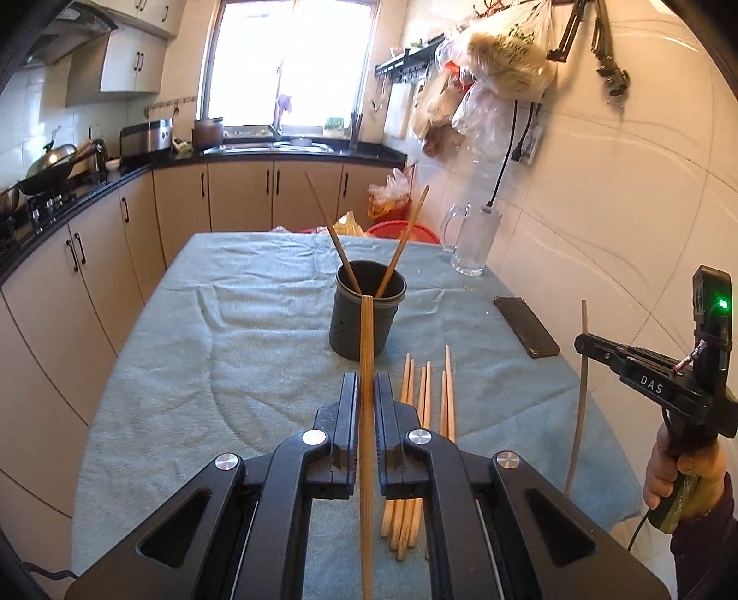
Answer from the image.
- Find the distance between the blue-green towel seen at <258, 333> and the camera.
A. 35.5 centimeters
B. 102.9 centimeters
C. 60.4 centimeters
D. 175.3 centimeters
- A. 35.5 centimeters
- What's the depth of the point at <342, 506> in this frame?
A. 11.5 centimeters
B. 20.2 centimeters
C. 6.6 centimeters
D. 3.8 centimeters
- B. 20.2 centimeters
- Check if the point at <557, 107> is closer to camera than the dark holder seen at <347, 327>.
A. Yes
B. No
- B. No
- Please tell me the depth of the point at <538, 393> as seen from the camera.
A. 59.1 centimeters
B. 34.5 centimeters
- B. 34.5 centimeters
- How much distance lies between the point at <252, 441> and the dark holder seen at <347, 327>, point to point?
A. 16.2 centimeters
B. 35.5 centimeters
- A. 16.2 centimeters
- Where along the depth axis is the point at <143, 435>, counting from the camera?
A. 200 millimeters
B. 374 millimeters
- A. 200 millimeters
